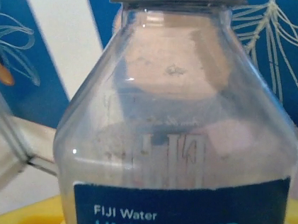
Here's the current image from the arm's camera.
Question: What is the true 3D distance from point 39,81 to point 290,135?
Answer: 0.566 metres

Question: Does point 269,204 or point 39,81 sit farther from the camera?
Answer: point 39,81

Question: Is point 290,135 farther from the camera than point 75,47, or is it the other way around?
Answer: point 75,47

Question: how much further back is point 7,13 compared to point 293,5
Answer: 0.236 metres

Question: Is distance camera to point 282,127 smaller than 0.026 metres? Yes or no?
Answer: no

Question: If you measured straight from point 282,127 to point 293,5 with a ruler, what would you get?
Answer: 0.238 metres

